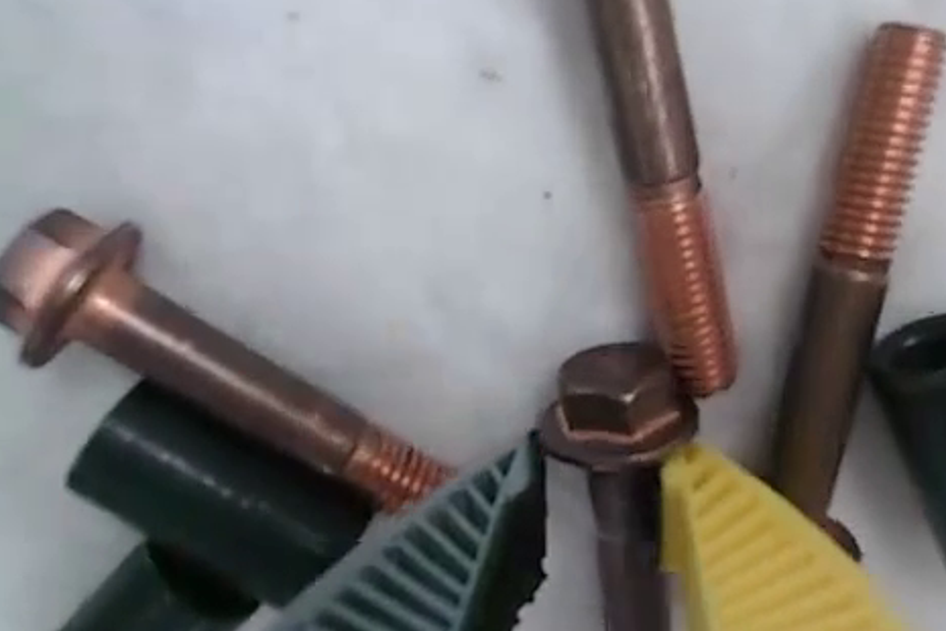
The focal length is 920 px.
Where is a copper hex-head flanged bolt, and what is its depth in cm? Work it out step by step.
Position in the image: (890, 110)
Edge pixels: (813, 272), (886, 287)
Apparent span = sqrt((886 - 813)**2 + (287 - 272)**2) = 75 px
Physical span ~ 1.0 cm
Distance from the camera = focal length * physical span / apparent span = 920 * 1.0 / 75 = 12.3 cm
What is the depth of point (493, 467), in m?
0.119
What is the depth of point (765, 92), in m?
0.129
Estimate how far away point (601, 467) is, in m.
0.121
